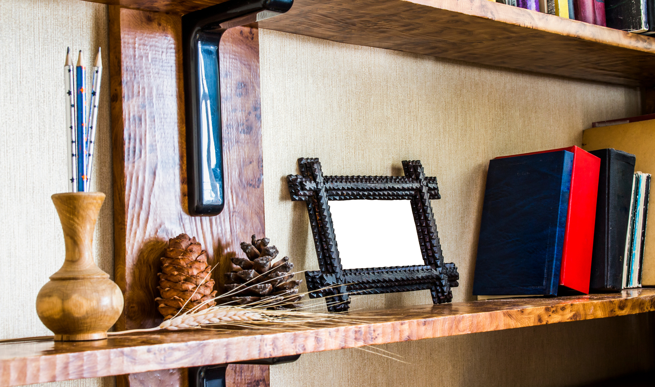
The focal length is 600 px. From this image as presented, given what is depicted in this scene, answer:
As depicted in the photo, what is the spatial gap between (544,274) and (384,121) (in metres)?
0.40

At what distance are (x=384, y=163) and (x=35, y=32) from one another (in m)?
0.61

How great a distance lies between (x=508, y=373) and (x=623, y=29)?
743 millimetres

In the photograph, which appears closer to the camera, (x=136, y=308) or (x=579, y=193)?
(x=136, y=308)

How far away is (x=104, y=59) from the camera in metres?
0.83

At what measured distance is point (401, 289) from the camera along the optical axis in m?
1.01

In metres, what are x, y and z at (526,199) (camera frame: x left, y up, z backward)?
(-0.38, -0.01, -1.15)

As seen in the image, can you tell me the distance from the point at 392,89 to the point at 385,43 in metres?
0.09

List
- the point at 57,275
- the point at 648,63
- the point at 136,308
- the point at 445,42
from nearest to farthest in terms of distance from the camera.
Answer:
1. the point at 57,275
2. the point at 136,308
3. the point at 445,42
4. the point at 648,63

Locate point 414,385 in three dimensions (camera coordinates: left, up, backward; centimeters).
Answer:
(-16, -36, -113)

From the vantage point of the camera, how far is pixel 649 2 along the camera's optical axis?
1.21 meters

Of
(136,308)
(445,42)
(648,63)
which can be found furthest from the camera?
(648,63)

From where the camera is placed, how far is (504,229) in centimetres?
118

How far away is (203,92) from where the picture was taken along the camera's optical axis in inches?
33.5

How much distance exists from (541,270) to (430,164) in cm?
28

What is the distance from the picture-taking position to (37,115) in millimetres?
779

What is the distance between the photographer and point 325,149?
1.05 m

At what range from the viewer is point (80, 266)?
25.0 inches

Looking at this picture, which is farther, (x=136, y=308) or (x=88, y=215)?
(x=136, y=308)

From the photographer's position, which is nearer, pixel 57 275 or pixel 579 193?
pixel 57 275

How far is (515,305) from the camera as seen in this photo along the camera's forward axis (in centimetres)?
94

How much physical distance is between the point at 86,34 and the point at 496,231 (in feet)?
2.68

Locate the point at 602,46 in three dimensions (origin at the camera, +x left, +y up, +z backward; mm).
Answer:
(-539, 287, -1181)
